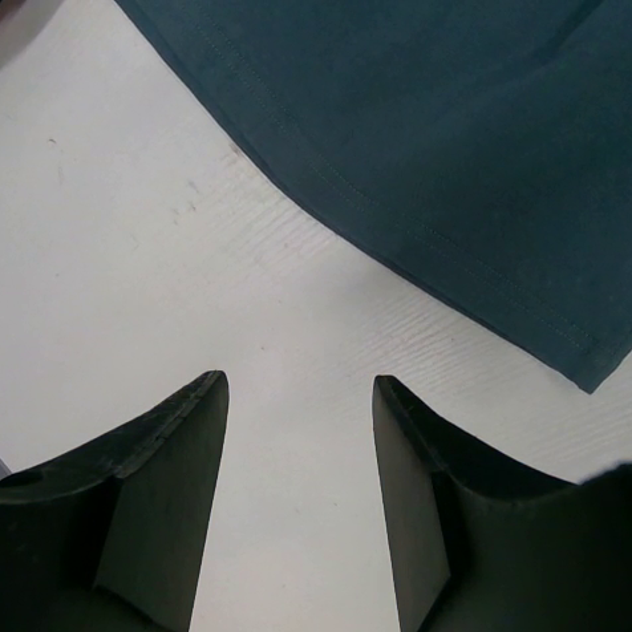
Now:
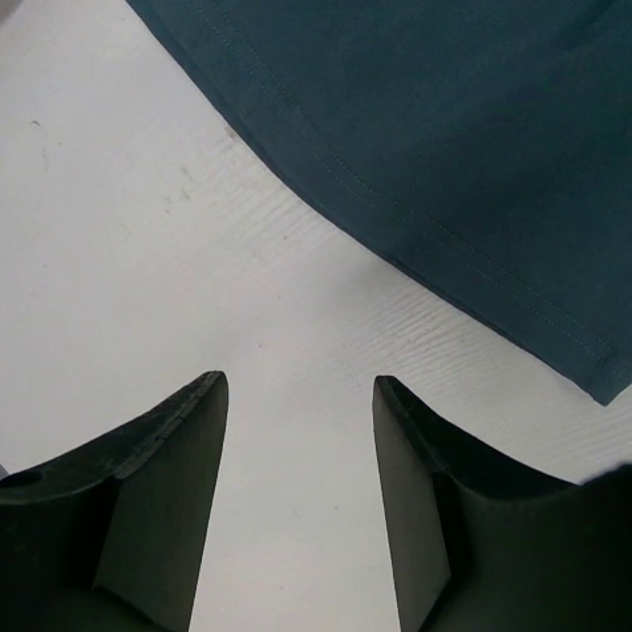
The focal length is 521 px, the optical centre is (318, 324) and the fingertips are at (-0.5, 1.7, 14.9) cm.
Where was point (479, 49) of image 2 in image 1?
[462, 69]
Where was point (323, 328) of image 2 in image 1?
[322, 330]
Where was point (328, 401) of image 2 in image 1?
[327, 401]
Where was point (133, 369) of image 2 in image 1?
[137, 373]
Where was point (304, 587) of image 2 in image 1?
[306, 586]
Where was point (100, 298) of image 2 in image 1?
[108, 304]
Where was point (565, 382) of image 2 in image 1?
[551, 373]
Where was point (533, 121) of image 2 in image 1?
[512, 131]
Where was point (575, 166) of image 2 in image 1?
[552, 171]
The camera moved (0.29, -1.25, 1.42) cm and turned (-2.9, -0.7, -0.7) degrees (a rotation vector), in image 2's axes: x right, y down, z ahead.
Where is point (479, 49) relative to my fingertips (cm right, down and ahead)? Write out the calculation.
In image 1: (462, 69)
Lens distortion: small
Without the rotation = (462, 69) rotated by (2.9, 0.7, 0.7) degrees = (476, 36)
Disparity in y = 36 - 49 = -13 px
Pixels from centre = 36 - 324 = -288 px
Depth = (focal length * move down - pixels from centre * move ahead) / disparity = (521 * (-1.25) - (-288) * 1.42) / (-13) = (-651.25 - (-408.96)) / (-13) = -242.29 / (-13) = 18.6 cm
Right of the camera = (x - centre x) * depth / focal length = (479 - 318) * 18.6 / 521 = 5.7 cm
Down from the camera = (y - centre y) * depth / focal length = (49 - 324) * 18.6 / 521 = -9.8 cm
Offset = (right, down, depth) - fingertips = (5.7, -9.8, 18.6) - (-0.5, 1.7, 14.9) = (6.2, -11.5, 3.7) cm
Would closing now pinch that exact spot? no
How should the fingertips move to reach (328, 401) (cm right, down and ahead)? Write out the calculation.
In image 1: (327, 401)
Lens distortion: small
Without the rotation = (327, 401) rotated by (2.9, 0.7, 0.7) degrees = (333, 374)
Disparity in y = 374 - 401 = -27 px
Pixels from centre = 374 - 324 = 50 px
Depth = (focal length * move down - pixels from centre * move ahead) / disparity = (521 * (-1.25) - 50 * 1.42) / (-27) = (-651.25 - 71) / (-27) = -722.25 / (-27) = 26.8 cm
Right of the camera = (x - centre x) * depth / focal length = (328 - 318) * 26.8 / 521 = 0.5 cm
Down from the camera = (y - centre y) * depth / focal length = (401 - 324) * 26.8 / 521 = 4.0 cm
Offset = (right, down, depth) - fingertips = (0.5, 4.0, 26.8) - (-0.5, 1.7, 14.9) = (1.0, 2.3, 11.9) cm
Would closing now pinch that exact spot? no
